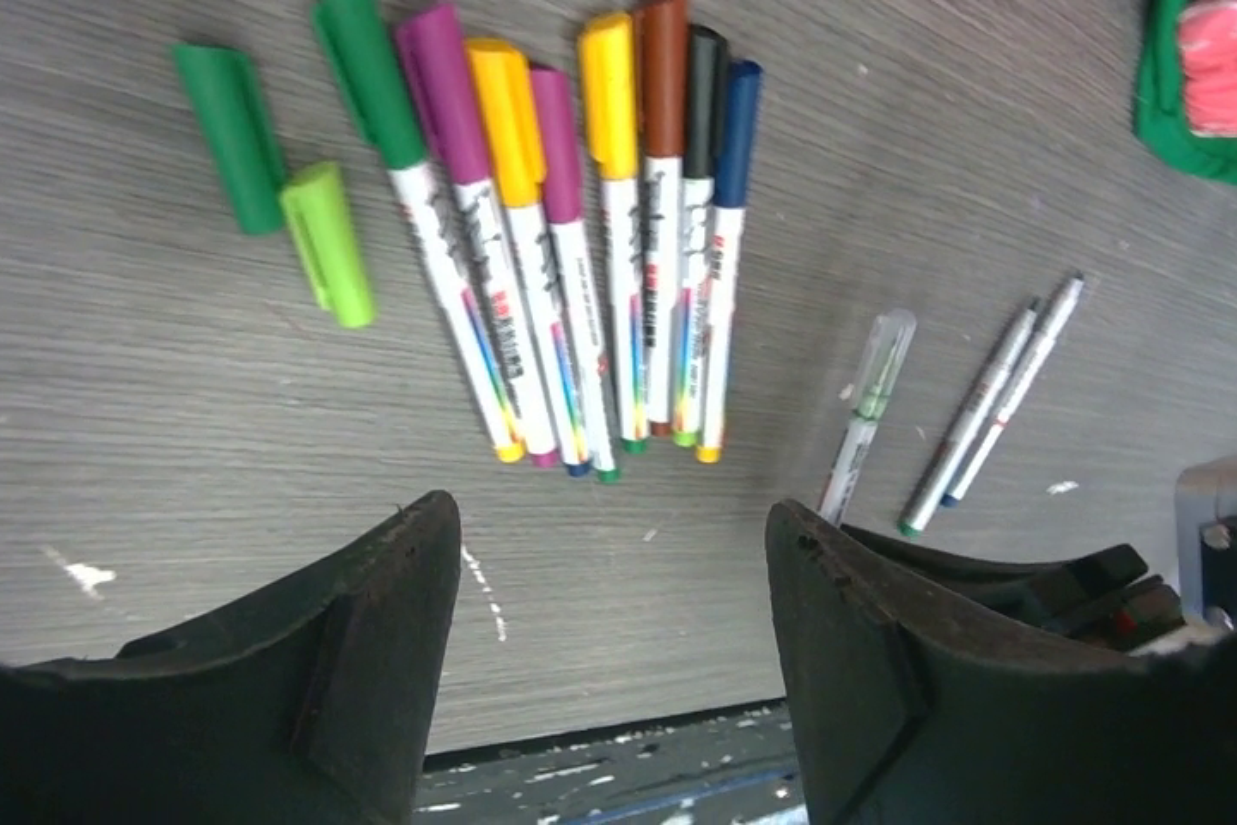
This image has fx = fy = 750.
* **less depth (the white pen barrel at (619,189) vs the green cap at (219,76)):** green cap
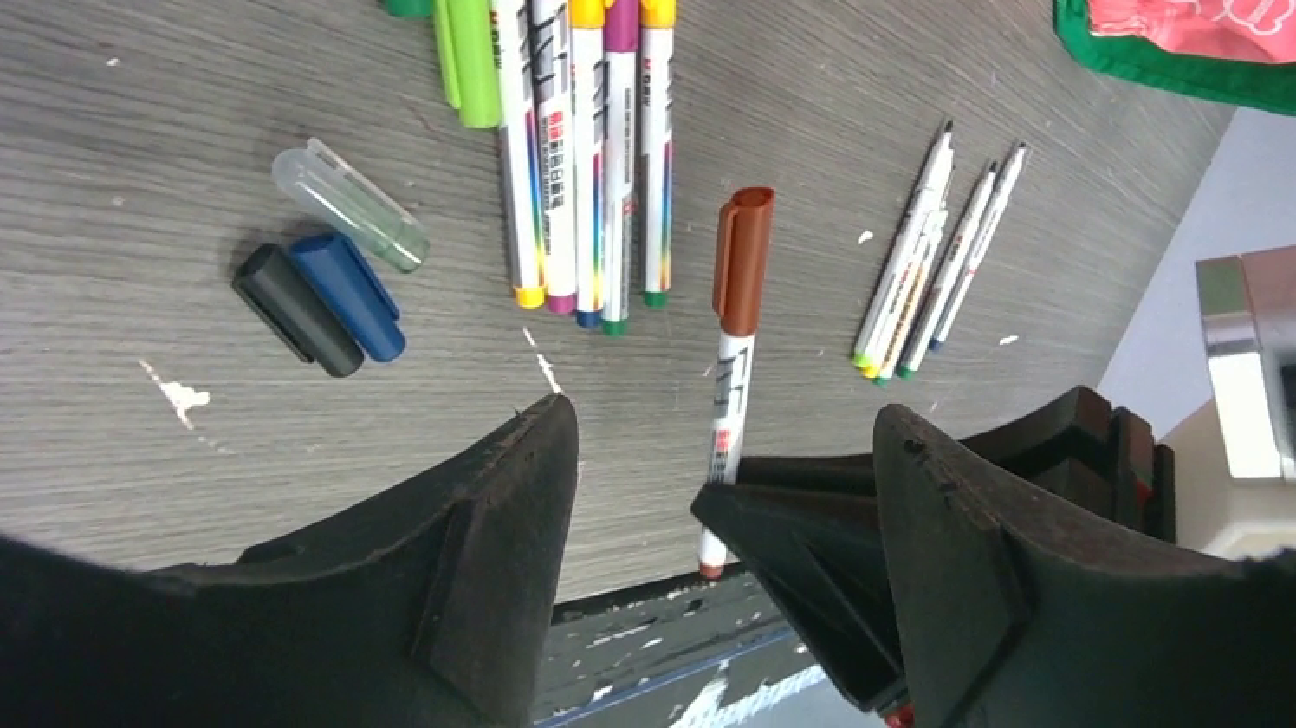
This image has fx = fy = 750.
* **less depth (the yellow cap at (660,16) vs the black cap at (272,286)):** black cap
